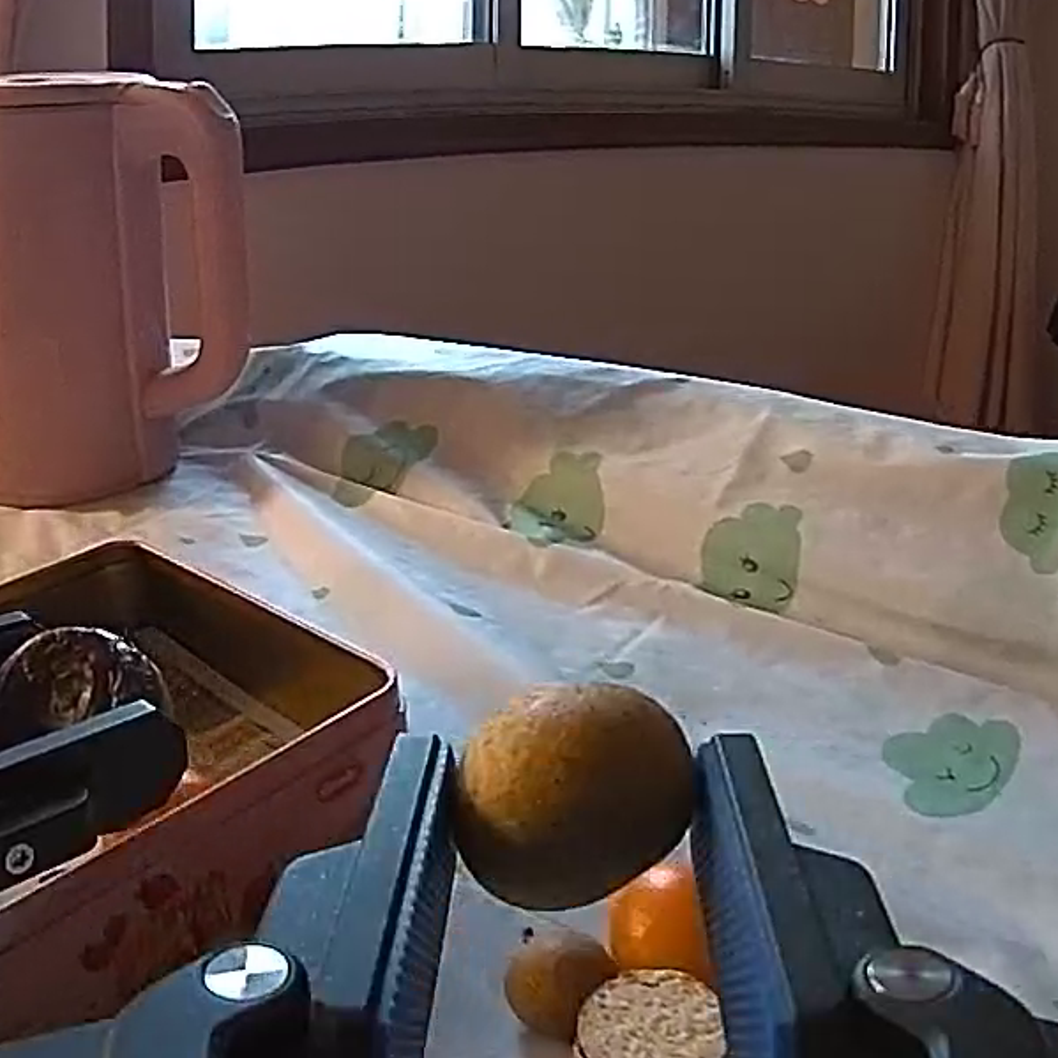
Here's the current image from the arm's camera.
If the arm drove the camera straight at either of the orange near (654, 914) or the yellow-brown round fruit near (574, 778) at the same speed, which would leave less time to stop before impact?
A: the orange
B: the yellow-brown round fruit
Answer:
B: the yellow-brown round fruit
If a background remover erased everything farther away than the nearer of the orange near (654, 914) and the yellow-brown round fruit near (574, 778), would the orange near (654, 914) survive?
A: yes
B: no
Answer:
B: no
